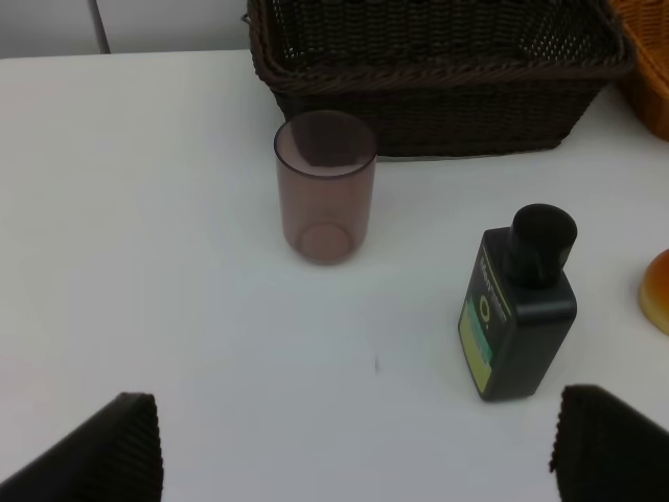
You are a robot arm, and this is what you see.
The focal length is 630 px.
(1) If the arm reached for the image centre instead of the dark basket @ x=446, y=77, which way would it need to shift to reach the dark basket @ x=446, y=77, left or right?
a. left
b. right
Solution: b. right
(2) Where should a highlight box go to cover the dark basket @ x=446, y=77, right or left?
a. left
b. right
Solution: b. right
